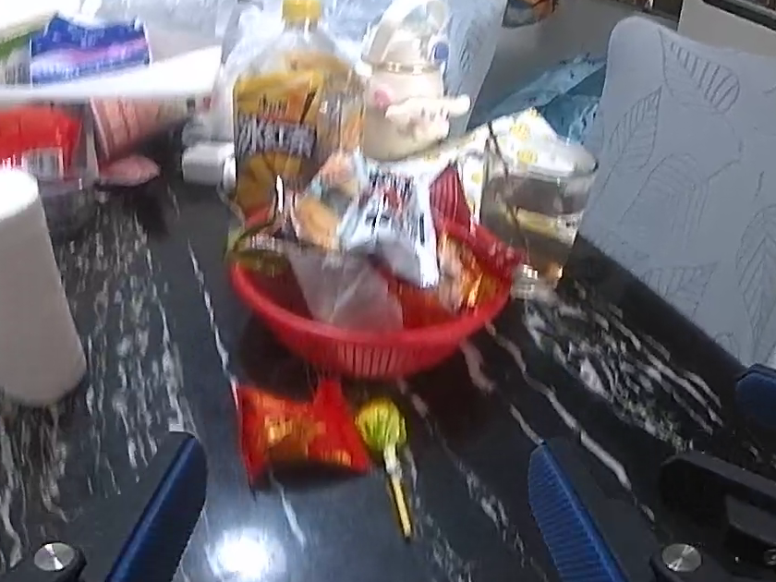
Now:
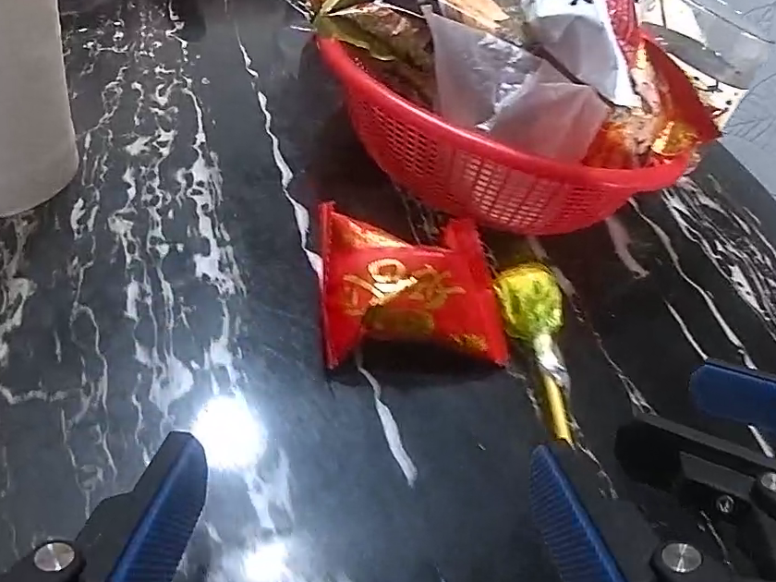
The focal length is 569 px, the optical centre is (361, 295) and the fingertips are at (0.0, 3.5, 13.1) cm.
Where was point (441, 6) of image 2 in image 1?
[298, 237]
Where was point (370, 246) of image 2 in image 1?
[264, 408]
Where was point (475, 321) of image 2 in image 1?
[338, 446]
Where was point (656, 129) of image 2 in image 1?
[465, 289]
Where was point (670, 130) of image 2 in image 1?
[478, 286]
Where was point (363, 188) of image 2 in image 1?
[277, 360]
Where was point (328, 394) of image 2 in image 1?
[253, 501]
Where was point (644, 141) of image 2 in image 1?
[457, 300]
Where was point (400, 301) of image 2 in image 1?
[285, 441]
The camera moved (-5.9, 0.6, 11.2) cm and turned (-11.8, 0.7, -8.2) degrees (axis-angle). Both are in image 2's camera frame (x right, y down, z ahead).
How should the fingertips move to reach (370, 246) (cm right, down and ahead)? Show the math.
Same point in image 1: (264, 408)
Lens distortion: small
Corrected for the turn = (264, 408) rotated by (11.8, -0.7, 8.2) degrees = (252, 275)
Parallax in x = 252 - 370 = -118 px
Pixels from centre = 252 - 361 = -109 px
Depth = (focal length * move right - pixels from centre * move ahead) / parallax = (569 * (-5.9) - (-109) * 11.2) / (-118) = (-3357.1 - (-1220.8)) / (-118) = -2136.3 / (-118) = 18.1 cm
Right of the camera = (x - centre x) * depth / focal length = (370 - 361) * 18.1 / 569 = 0.3 cm
Down from the camera = (y - centre y) * depth / focal length = (246 - 295) * 18.1 / 569 = -1.6 cm
Offset = (right, down, depth) - fingertips = (0.3, -1.6, 18.1) - (0.0, 3.5, 13.1) = (0.3, -5.1, 5.0) cm
Between the fingers? no
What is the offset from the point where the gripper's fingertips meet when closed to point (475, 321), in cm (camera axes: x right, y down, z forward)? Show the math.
Same point in image 1: (338, 446)
Lens distortion: small
Corrected for the turn = (338, 446) rotated by (11.8, -0.7, 8.2) degrees = (319, 321)
Parallax in x = 319 - 475 = -156 px
Pixels from centre = 319 - 361 = -42 px
Depth = (focal length * move right - pixels from centre * move ahead) / parallax = (569 * (-5.9) - (-42) * 11.2) / (-156) = (-3357.1 - (-470.4)) / (-156) = -2886.7 / (-156) = 18.5 cm
Right of the camera = (x - centre x) * depth / focal length = (475 - 361) * 18.5 / 569 = 3.7 cm
Down from the camera = (y - centre y) * depth / focal length = (321 - 295) * 18.5 / 569 = 0.8 cm
Offset = (right, down, depth) - fingertips = (3.7, 0.8, 18.5) - (0.0, 3.5, 13.1) = (3.7, -2.7, 5.4) cm
Between the fingers? no
